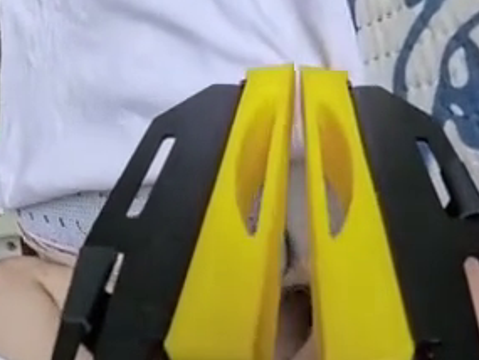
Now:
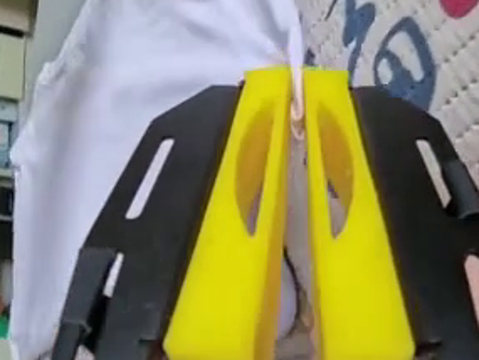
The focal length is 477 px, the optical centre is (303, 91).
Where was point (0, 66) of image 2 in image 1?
out of view
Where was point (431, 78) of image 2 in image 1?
out of view
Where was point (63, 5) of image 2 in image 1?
out of view
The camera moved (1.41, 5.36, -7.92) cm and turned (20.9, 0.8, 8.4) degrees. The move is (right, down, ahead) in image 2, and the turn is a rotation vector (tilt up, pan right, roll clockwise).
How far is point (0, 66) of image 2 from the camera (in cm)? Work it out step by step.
In image 1: out of view, so can't triangulate
Estimated depth ~ 263.3 cm
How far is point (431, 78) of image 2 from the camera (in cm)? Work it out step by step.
In image 1: out of view, so can't triangulate
Estimated depth ~ 21.9 cm
